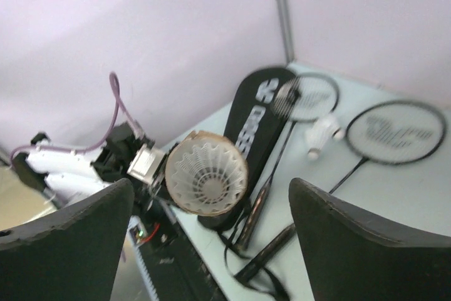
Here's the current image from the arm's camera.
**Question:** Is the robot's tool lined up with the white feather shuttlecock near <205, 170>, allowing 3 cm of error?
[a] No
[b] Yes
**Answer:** a

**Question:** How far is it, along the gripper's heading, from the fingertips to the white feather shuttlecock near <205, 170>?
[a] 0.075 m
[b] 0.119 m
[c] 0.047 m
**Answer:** c

